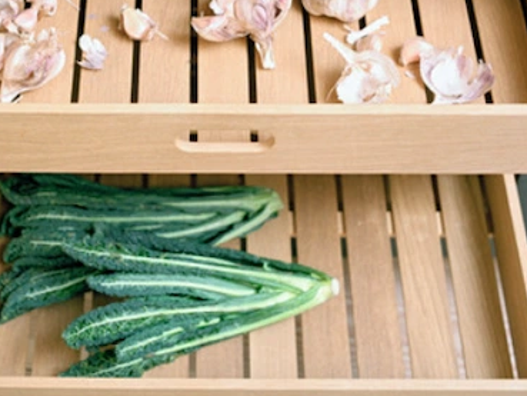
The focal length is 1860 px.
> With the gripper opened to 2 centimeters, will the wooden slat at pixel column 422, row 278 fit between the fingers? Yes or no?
No.
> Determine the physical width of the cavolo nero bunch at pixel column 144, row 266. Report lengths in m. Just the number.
0.157
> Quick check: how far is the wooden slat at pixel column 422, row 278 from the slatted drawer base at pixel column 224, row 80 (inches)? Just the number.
11.6
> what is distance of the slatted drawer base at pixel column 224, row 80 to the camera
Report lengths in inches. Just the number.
57.4
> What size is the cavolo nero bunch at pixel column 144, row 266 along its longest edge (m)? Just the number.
0.277
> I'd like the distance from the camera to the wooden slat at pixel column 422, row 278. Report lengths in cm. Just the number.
161.8
